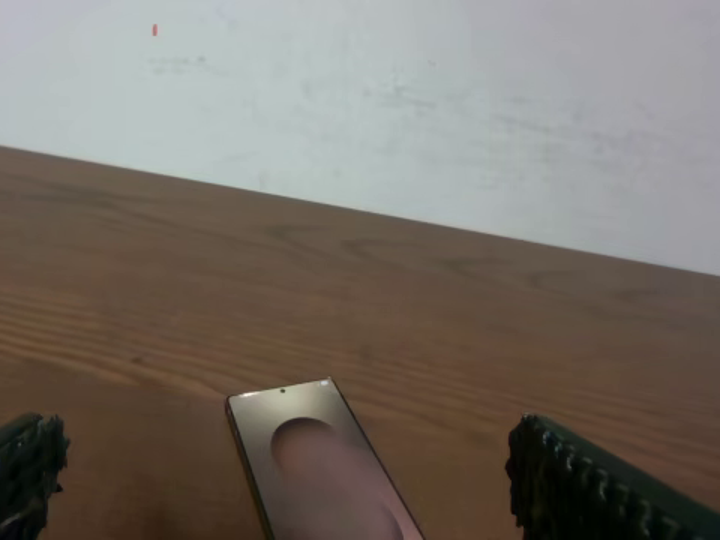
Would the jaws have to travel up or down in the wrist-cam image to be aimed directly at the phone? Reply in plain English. Down, toward the phone.
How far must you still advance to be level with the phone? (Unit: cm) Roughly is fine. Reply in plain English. I'd say 12 cm.
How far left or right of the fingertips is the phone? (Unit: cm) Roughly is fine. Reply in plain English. Around 2 cm right.
